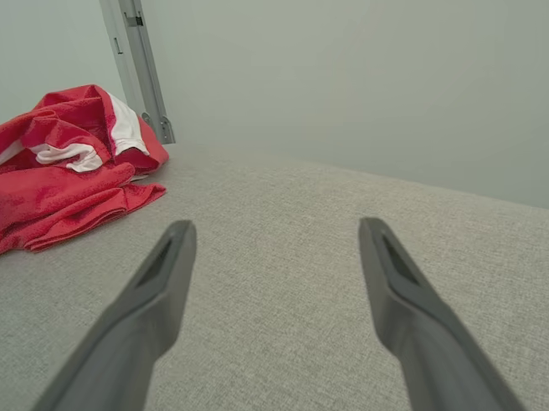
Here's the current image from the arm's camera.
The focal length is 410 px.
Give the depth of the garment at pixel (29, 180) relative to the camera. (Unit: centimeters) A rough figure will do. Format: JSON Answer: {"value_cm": 39}
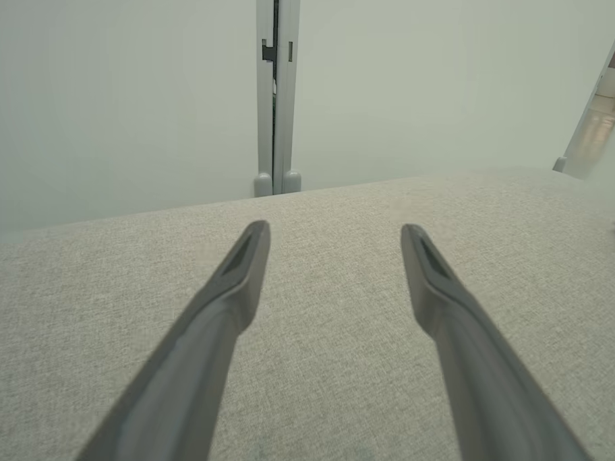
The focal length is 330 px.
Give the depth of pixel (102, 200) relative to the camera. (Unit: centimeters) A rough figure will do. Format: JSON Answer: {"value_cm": 62}
